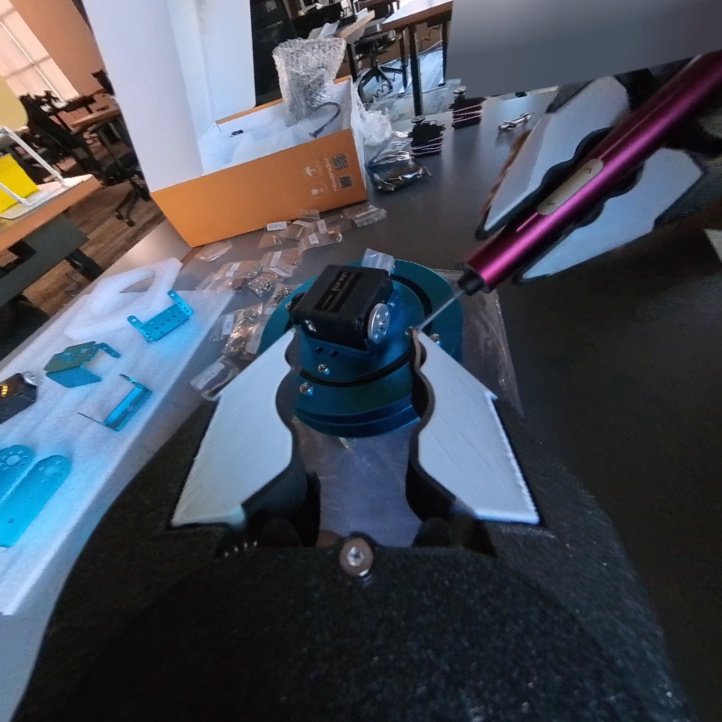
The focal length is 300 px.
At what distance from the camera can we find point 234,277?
378mm

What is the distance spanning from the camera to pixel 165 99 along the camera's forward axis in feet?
1.09

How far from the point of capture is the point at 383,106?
3343 mm

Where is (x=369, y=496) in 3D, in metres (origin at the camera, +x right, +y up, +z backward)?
(0.005, -0.084, -0.188)

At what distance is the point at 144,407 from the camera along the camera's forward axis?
28.0 centimetres

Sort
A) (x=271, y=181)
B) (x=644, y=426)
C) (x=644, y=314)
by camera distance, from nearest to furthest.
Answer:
(x=644, y=426)
(x=644, y=314)
(x=271, y=181)

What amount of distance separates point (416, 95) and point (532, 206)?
275.2 cm

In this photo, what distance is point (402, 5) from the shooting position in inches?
125.28

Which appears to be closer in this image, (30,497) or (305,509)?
(305,509)

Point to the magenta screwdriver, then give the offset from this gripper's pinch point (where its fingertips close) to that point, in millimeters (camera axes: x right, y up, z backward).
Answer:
(578, 188), offset (96, 61, 20)

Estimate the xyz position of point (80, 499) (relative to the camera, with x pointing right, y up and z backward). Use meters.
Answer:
(-0.217, -0.107, -0.235)

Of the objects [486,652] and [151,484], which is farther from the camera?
[151,484]

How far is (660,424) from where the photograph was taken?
0.573ft

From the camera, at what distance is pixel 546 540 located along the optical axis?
58 millimetres

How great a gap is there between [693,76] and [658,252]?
0.17 meters

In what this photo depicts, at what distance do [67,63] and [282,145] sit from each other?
25.916 feet

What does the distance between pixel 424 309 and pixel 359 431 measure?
0.253 ft

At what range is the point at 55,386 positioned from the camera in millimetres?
330
